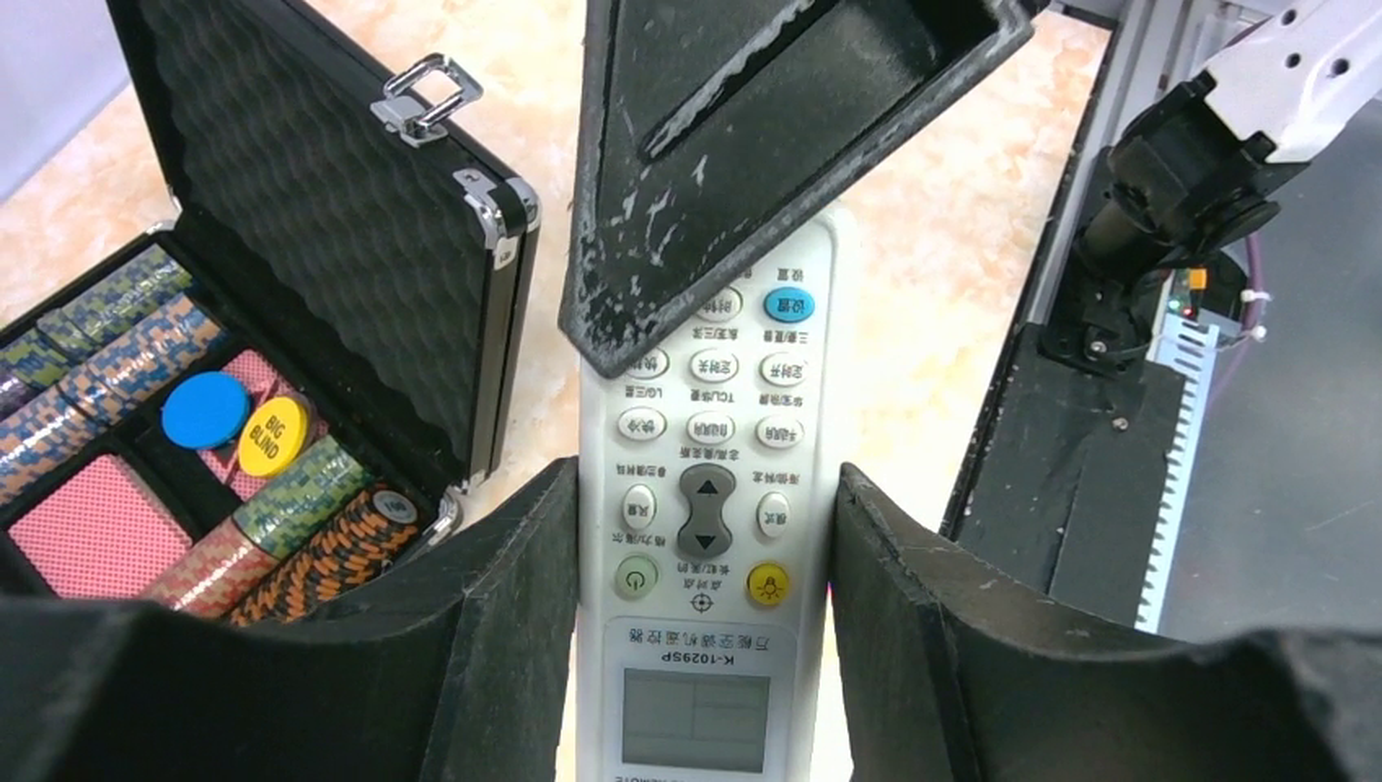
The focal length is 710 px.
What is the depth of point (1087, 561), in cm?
43.4
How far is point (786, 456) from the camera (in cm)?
12.8
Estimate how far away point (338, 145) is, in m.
0.32
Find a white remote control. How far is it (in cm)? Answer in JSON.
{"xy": [717, 430], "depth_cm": 12.6}
